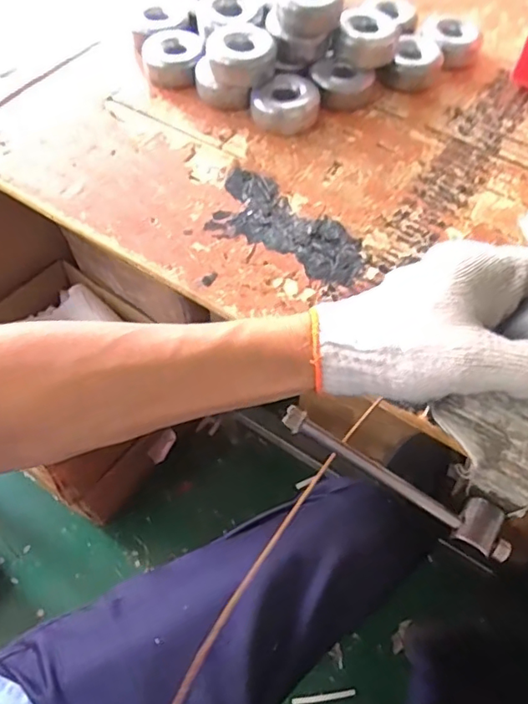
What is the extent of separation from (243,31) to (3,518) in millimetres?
1022

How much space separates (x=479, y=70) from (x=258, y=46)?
26.5cm

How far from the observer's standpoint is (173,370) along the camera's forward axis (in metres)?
0.296

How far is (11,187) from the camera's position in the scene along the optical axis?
561 mm

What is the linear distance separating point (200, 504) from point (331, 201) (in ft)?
2.585

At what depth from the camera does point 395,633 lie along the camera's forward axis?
1.019 m

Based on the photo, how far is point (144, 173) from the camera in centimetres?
56.7

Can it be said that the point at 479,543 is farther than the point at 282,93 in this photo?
No

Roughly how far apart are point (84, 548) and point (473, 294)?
1036 millimetres

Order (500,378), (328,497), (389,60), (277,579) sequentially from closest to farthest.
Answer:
(500,378)
(277,579)
(328,497)
(389,60)

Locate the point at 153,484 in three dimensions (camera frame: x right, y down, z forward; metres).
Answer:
(-0.236, 0.283, 1.161)

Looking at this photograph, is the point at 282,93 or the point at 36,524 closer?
the point at 282,93

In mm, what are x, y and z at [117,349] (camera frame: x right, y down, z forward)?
(-80, -1, 297)

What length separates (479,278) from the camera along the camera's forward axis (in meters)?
0.275

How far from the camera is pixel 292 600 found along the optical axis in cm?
46.1

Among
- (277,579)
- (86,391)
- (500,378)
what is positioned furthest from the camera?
(277,579)

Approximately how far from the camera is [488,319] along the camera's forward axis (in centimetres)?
28.1

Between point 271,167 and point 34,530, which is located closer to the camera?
point 271,167

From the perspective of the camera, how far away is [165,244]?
0.513 metres

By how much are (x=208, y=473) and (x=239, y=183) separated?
769 mm

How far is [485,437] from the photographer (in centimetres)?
29.2

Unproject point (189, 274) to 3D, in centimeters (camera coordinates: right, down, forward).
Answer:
(-6.8, -7.1, 49.7)

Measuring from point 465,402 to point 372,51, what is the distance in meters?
0.443
